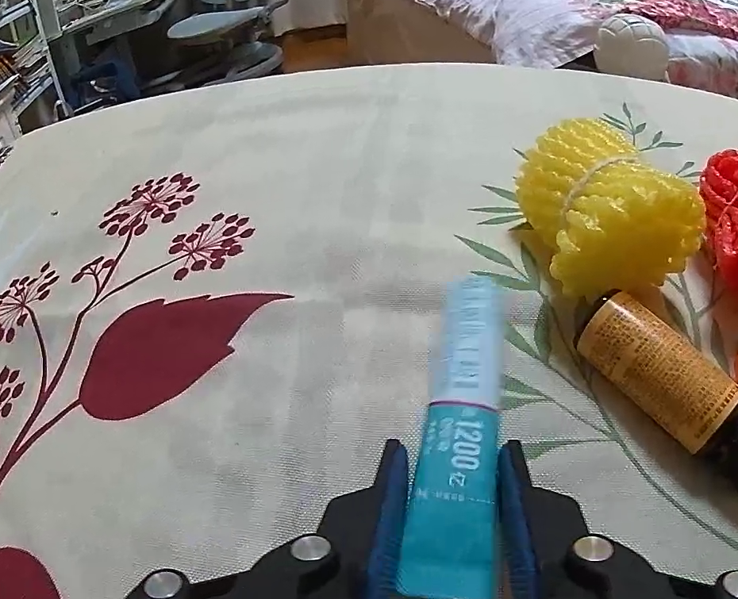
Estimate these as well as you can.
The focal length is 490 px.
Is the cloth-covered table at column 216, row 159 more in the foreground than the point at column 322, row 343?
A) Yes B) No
B
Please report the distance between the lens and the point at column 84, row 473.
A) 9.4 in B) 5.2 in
B
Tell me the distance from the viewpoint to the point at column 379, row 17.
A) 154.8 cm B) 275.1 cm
A
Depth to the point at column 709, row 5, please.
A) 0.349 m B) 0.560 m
B
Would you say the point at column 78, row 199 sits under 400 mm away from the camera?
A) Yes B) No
A
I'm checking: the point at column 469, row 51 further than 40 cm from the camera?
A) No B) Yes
B
